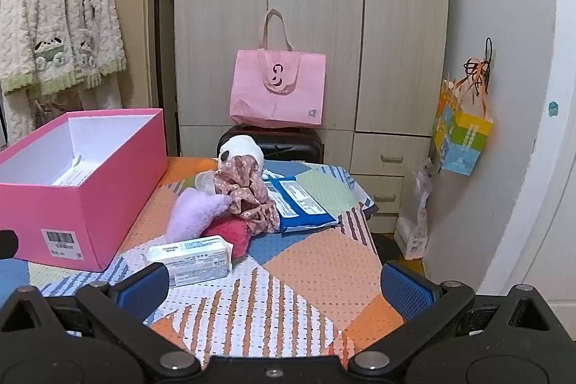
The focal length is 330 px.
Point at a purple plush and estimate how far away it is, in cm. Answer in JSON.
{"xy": [195, 208], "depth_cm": 34.5}
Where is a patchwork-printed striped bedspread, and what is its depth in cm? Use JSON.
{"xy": [304, 292], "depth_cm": 32.0}
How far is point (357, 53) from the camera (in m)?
1.115
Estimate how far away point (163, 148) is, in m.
0.535
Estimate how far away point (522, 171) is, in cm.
63.2
